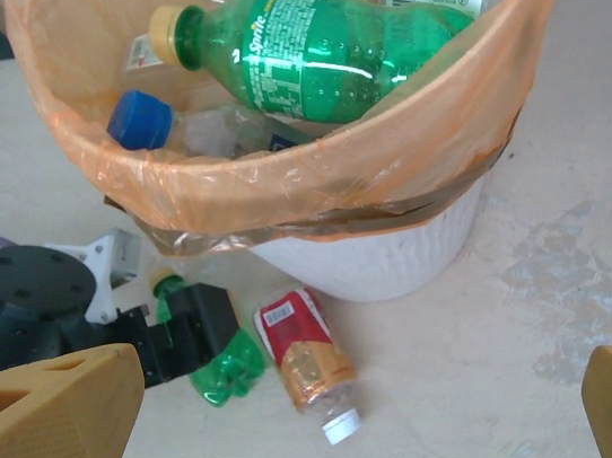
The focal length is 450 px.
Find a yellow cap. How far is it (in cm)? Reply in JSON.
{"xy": [164, 18], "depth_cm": 22.1}
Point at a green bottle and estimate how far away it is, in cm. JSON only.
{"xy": [299, 52], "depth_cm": 19.0}
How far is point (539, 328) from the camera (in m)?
0.394
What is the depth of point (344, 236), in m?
0.201
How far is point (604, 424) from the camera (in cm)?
8.7
